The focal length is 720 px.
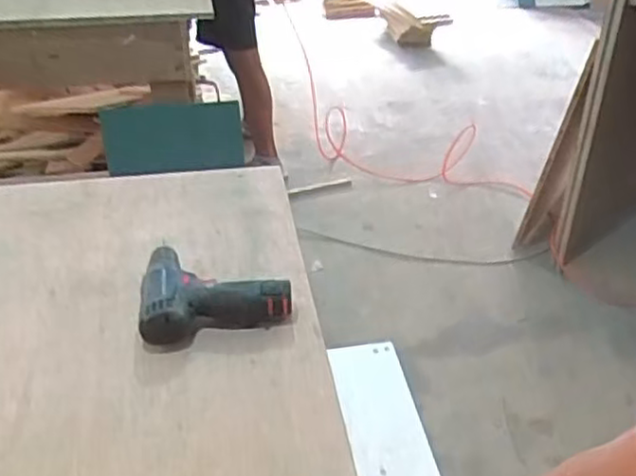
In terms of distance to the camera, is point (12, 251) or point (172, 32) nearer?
point (12, 251)

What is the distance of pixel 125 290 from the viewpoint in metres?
0.974

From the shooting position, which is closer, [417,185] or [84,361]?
[84,361]

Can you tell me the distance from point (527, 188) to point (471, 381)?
3.684 ft

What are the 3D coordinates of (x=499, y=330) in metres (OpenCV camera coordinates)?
(0.522, 0.268, 2.046)

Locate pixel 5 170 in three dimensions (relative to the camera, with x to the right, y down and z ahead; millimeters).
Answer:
(-1116, -241, 2703)

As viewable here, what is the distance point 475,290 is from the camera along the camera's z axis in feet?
7.135

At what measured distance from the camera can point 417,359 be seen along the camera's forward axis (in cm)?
190.4

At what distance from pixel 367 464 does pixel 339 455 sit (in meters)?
0.033

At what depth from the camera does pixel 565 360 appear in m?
1.944

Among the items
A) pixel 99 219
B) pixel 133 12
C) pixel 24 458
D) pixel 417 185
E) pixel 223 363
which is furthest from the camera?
pixel 417 185

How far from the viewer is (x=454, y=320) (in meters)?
2.055

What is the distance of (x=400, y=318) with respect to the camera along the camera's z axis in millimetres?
2016

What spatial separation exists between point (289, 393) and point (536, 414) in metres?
1.154

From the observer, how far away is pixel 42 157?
8.761 feet

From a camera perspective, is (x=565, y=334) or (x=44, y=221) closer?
(x=44, y=221)

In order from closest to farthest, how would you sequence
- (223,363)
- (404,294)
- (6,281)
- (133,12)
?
(223,363), (6,281), (133,12), (404,294)

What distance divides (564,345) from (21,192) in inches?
57.57

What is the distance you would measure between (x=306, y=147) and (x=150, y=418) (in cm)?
218.8

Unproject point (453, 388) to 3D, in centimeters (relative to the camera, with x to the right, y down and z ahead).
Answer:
(34.9, 38.8, 183.7)

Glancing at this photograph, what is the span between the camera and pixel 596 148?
1971 millimetres

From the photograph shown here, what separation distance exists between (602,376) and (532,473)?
378 mm

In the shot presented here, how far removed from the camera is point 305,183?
2.680m
